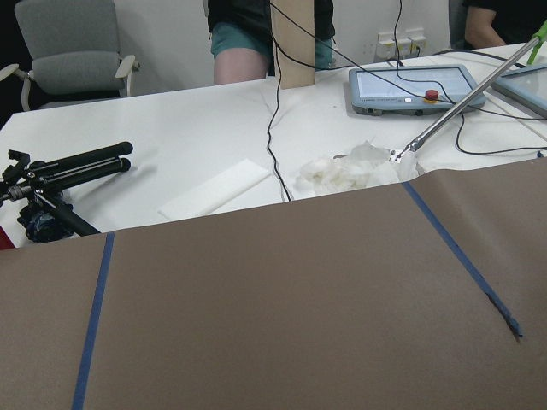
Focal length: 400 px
<question>The point at (161,352) — depth? I need it in mm.</question>
<answer>379</answer>
<question>Need depth of the point at (32,46) from the camera. I need it in mm.</question>
<answer>1797</answer>
<question>What's the distance to the point at (319,91) from the camera position? I need it in mm.</question>
<answer>1041</answer>
<question>Along the optical axis, what's the offset from the point at (412,395) to the point at (458,235)? I need it in mm.</question>
<answer>136</answer>
<question>whether the point at (482,70) is farther from the viewer than the point at (171,352)
Return a boolean.</question>
<answer>True</answer>
<question>Report the point-to-point distance between the point at (161,352) and the point at (412,395). I need it in mm.</question>
<answer>229</answer>
